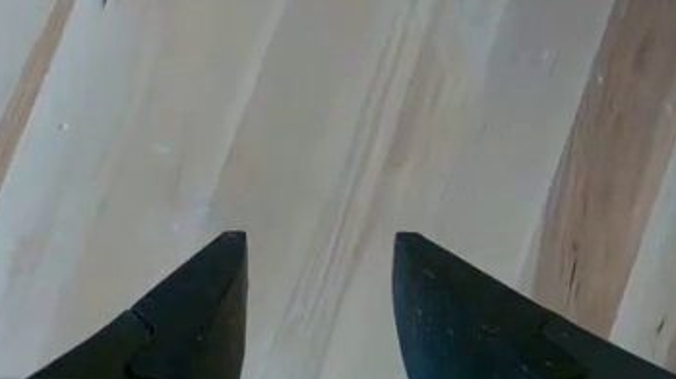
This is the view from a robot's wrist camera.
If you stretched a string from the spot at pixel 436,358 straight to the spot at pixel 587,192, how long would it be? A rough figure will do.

0.22m

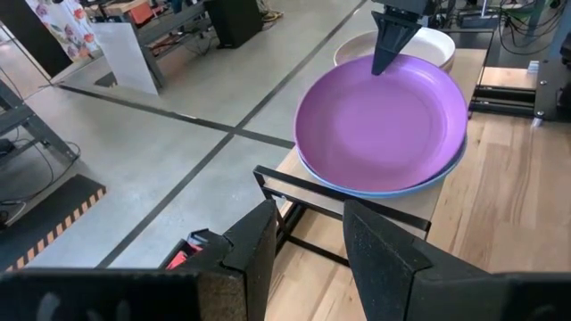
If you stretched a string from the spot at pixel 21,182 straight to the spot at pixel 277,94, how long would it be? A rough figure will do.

2.29m

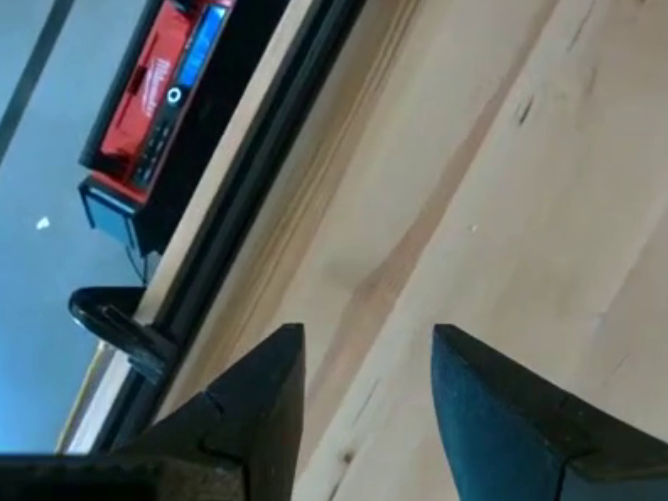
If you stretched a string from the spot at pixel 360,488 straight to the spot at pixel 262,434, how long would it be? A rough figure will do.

0.24m

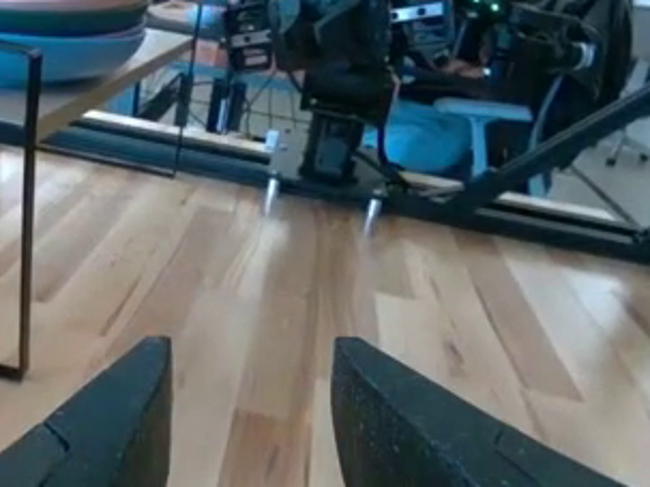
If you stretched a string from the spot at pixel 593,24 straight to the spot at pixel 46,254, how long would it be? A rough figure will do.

1.73m

